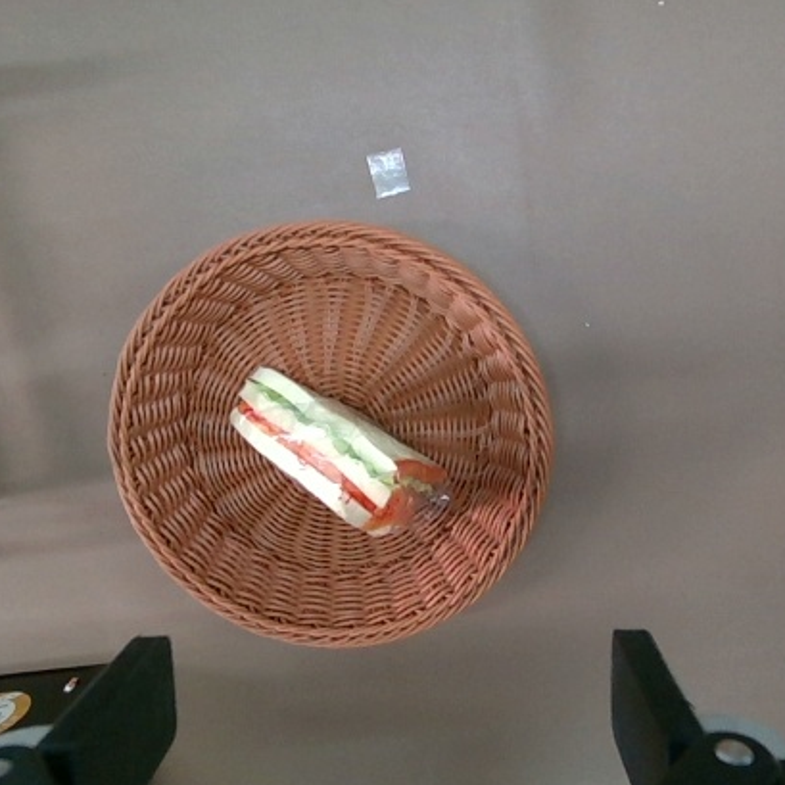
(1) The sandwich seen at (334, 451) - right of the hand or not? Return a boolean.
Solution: false
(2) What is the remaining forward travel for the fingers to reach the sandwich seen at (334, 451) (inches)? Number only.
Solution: 11
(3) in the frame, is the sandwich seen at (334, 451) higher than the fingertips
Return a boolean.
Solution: true
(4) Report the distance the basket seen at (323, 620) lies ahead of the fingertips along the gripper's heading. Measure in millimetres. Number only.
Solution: 341
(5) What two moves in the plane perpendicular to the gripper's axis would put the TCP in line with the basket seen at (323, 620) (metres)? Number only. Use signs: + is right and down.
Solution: [-0.07, 0.18]
